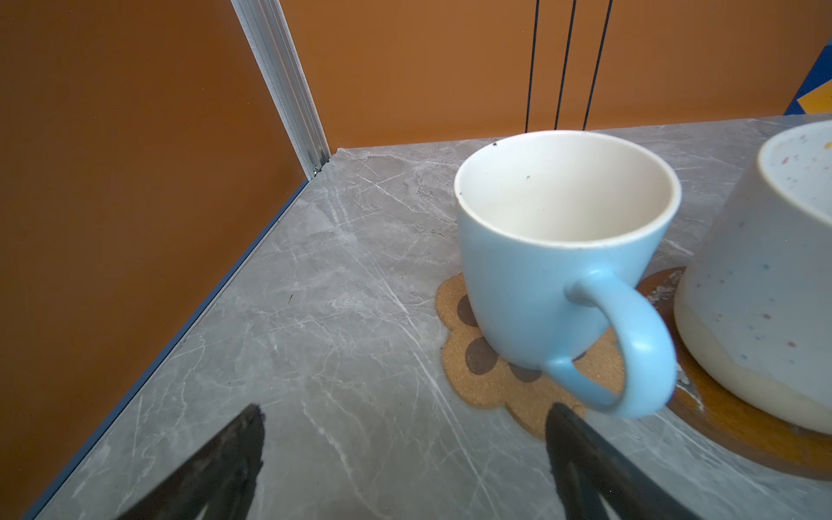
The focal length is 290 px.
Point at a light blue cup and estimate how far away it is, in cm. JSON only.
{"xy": [567, 201], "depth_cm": 15.7}
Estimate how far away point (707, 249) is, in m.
0.14
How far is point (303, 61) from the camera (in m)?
0.43
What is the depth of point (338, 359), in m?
0.21
